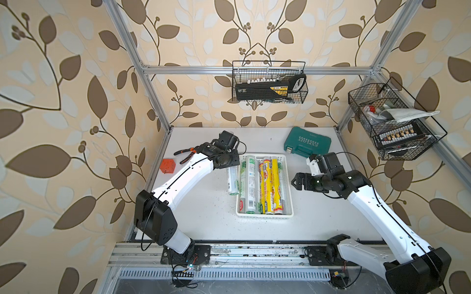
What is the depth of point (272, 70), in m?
0.924
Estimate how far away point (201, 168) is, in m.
0.519
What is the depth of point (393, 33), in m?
0.792
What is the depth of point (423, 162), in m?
0.697
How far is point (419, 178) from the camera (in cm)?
71.1
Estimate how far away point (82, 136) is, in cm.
61.4
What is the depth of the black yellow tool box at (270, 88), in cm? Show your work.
Edges: (270, 77), (271, 98)
Real size ≈ 9.5 cm
Apparent size = sqrt((271 - 270)^2 + (98 - 77)^2) = 21 px
Focal length ≈ 180 px
Distance = focal length * real size / apparent size = 180 * 9.5 / 21 = 81.4 cm
